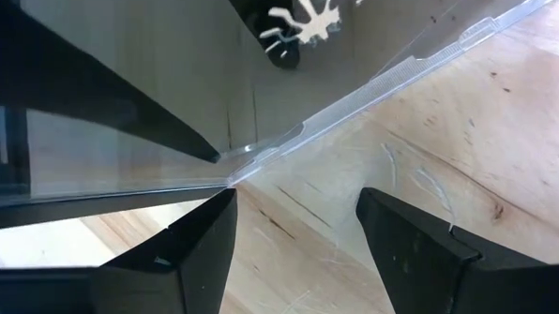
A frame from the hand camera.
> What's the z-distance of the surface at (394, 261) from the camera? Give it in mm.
Approximately 84 mm.
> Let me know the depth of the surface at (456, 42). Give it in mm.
Approximately 98 mm.
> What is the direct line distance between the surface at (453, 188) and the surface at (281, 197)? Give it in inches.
Approximately 2 in.
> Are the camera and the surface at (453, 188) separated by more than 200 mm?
No.
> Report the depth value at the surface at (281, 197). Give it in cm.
Approximately 12 cm.
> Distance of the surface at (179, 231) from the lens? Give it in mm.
Approximately 73 mm.
